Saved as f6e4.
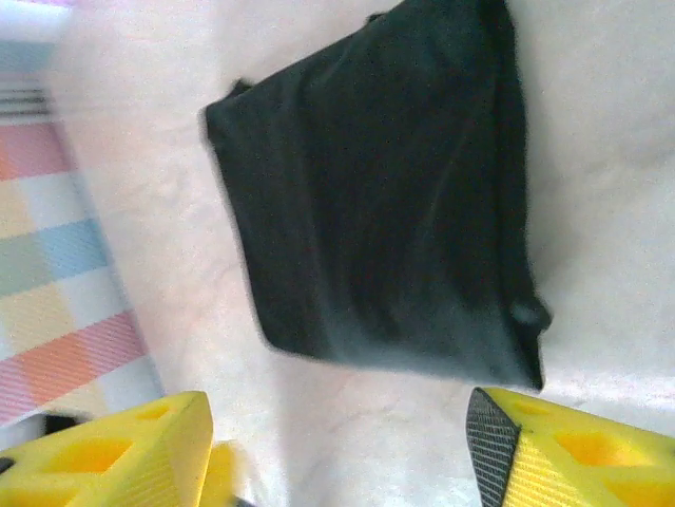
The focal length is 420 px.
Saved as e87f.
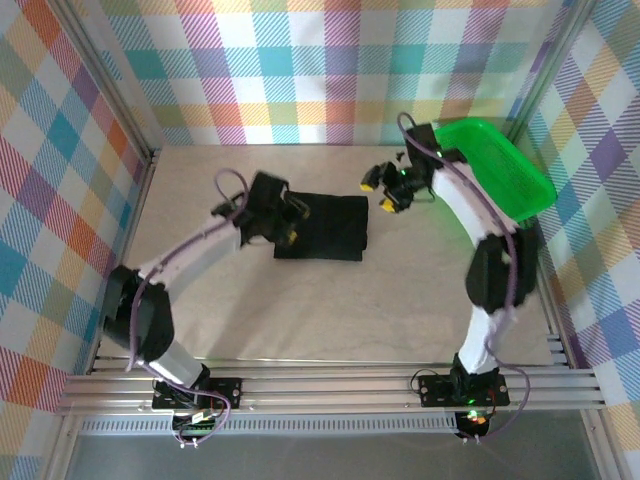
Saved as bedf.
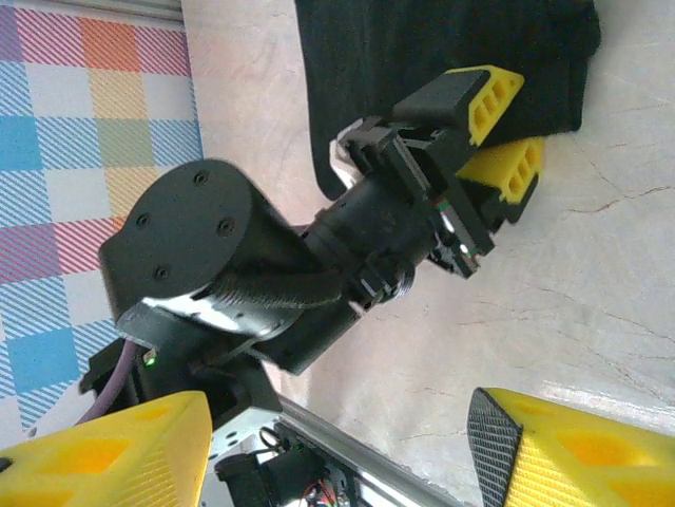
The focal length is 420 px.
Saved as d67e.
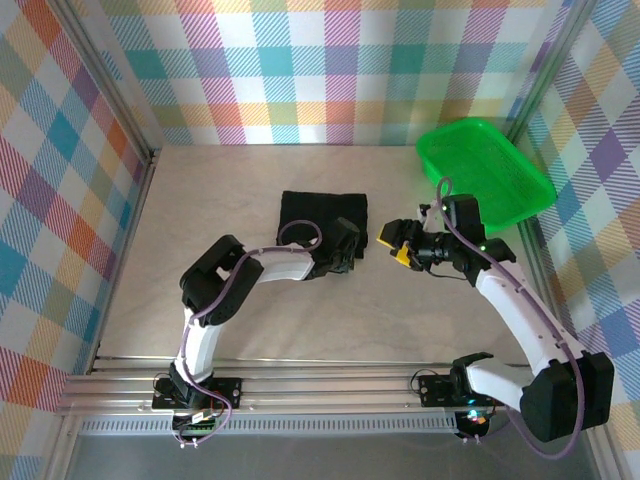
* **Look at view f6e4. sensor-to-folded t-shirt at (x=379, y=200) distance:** 0.236 m
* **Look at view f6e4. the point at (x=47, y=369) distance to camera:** 0.646 m
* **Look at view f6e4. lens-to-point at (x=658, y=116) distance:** 0.175 m
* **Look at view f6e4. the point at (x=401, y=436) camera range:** 0.343 m
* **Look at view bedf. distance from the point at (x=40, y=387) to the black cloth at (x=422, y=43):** 0.737 m
